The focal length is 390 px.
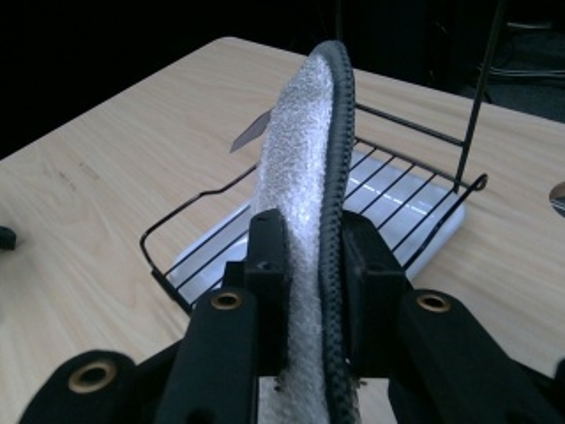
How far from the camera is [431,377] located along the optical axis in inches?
2.19

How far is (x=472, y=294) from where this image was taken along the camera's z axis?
0.25m

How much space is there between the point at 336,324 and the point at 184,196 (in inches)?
12.02

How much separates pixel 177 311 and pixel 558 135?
1.145ft

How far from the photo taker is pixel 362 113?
40.6cm

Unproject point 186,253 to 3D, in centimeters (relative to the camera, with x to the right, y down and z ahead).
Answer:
(-7.1, 3.1, 28.2)

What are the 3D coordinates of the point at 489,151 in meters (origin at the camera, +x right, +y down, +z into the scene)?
(0.179, -0.053, 0.337)

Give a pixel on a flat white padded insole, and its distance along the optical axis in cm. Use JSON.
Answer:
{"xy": [297, 166], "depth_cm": 10.5}

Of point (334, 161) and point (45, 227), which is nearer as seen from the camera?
point (334, 161)

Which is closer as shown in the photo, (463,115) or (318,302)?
(318,302)

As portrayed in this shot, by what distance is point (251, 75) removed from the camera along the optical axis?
50.7 centimetres

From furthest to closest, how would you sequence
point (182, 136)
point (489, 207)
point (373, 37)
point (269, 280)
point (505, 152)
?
1. point (373, 37)
2. point (182, 136)
3. point (505, 152)
4. point (489, 207)
5. point (269, 280)

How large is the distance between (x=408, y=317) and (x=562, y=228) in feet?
0.89

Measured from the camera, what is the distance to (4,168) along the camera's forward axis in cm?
46.4

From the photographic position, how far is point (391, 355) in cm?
7.6

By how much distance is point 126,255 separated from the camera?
326 mm

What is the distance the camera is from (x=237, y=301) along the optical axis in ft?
0.23

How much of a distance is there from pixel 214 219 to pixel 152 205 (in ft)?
0.23
